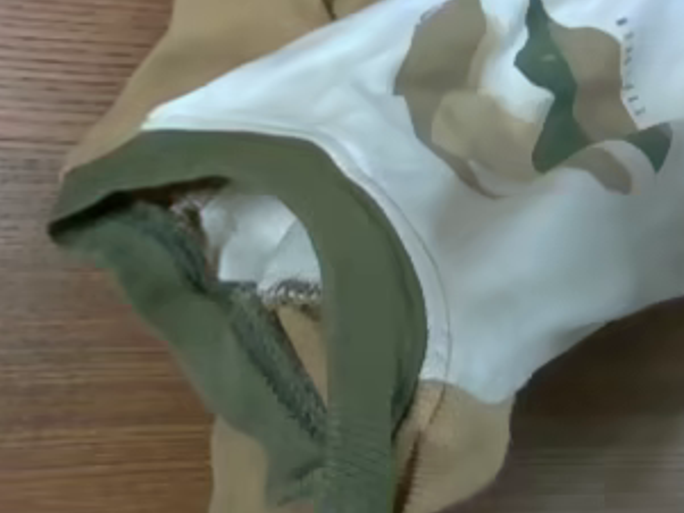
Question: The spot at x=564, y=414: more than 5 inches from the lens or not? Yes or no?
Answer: yes

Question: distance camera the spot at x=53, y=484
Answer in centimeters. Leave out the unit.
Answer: 23.7

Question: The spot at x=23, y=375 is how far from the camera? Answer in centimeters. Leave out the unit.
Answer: 23.3

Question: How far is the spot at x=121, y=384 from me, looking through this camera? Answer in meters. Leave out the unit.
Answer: 0.237

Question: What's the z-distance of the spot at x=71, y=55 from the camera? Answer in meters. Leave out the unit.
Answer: 0.226

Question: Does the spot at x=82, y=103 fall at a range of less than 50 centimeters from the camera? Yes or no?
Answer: yes

